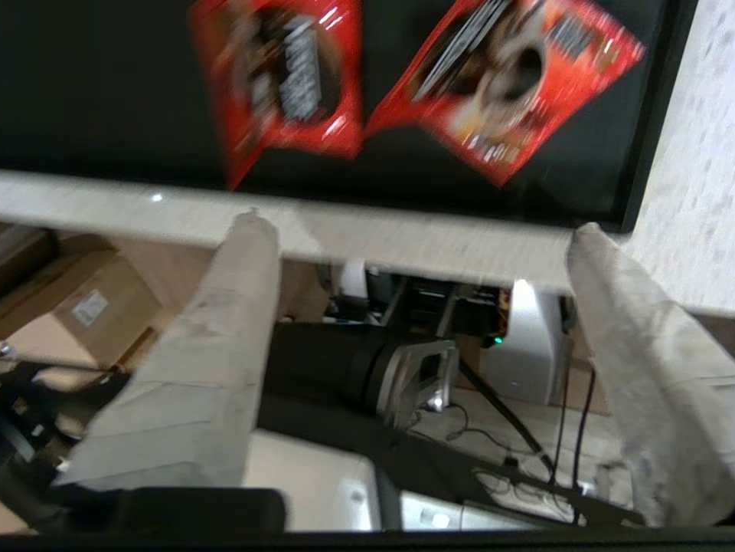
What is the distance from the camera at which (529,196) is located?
17.3cm

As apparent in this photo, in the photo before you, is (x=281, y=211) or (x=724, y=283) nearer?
(x=724, y=283)

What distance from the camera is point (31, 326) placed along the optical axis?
4.776 feet

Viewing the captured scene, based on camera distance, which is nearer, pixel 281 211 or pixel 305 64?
pixel 305 64

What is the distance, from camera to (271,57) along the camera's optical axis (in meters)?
0.170

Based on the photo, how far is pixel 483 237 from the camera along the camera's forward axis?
192 millimetres

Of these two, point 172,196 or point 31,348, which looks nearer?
point 172,196

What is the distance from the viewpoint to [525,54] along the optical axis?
14.0 cm

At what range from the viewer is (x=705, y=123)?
0.137m

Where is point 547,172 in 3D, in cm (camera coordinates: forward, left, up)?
(16.4, -6.1, 3.5)

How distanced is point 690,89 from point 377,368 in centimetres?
37.0

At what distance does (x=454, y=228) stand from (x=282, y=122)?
77mm

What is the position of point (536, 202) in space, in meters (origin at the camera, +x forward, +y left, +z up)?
(0.173, -0.060, 0.026)

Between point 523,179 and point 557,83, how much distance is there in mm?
36

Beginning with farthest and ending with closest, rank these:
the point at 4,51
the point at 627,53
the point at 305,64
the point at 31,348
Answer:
1. the point at 31,348
2. the point at 4,51
3. the point at 305,64
4. the point at 627,53

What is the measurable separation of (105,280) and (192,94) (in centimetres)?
157.7

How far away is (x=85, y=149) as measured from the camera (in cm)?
23.8

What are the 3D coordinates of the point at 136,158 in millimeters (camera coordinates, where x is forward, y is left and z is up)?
(230, 106, 54)

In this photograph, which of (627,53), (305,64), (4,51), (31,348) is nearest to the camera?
(627,53)

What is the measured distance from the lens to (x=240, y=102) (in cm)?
16.7

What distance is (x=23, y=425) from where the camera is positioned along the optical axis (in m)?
0.502

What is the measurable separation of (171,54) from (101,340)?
164.1 centimetres

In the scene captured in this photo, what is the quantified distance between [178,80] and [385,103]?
3.33 inches
